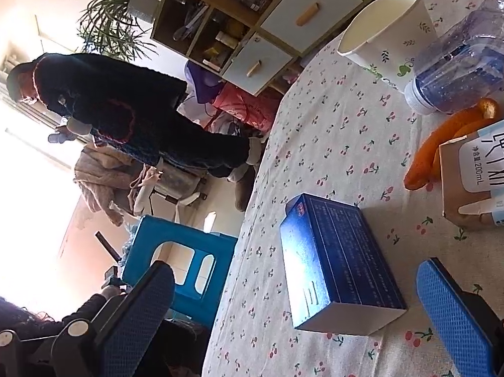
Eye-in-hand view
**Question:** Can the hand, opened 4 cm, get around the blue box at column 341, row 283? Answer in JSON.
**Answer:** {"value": false}

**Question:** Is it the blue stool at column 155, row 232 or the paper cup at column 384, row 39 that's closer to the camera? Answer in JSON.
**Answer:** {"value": "paper cup"}

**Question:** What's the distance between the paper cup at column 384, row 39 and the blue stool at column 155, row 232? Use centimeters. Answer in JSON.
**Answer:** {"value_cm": 105.1}

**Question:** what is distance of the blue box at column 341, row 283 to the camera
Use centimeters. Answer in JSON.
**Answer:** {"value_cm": 17.4}

